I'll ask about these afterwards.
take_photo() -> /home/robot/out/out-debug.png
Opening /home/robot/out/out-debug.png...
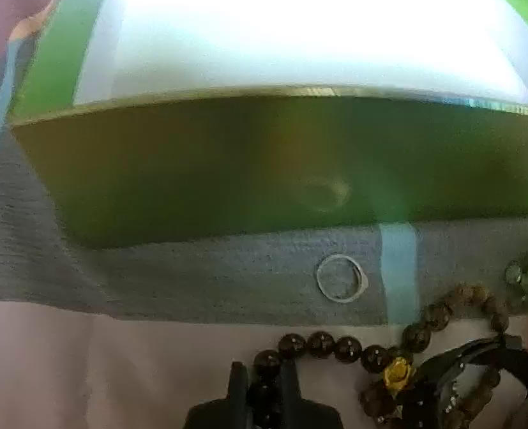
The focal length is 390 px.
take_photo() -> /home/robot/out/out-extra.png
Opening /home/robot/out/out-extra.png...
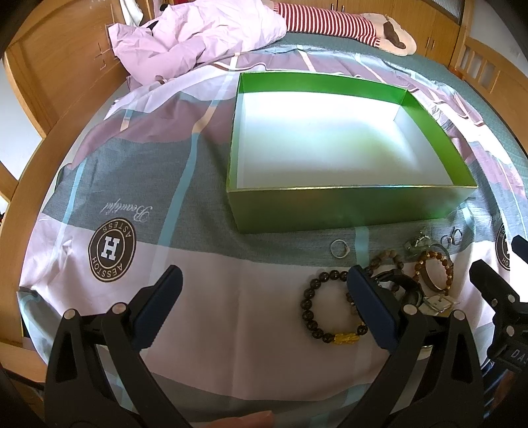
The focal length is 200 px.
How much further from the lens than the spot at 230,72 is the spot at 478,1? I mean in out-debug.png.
2.4 inches
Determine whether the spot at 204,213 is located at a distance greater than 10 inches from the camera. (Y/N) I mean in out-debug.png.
N
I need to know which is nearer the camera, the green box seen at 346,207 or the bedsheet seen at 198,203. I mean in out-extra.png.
The green box
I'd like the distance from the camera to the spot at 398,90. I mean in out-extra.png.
9.2 inches
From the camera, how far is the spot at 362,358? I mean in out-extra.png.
5.1 inches
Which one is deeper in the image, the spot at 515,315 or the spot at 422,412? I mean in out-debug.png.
The spot at 515,315
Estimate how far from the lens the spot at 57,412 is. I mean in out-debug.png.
4.3 inches
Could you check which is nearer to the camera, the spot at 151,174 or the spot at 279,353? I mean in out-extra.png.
The spot at 279,353
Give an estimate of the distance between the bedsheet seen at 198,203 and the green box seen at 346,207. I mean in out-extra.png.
5.9 inches
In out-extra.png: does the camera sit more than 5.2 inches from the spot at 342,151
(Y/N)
Y
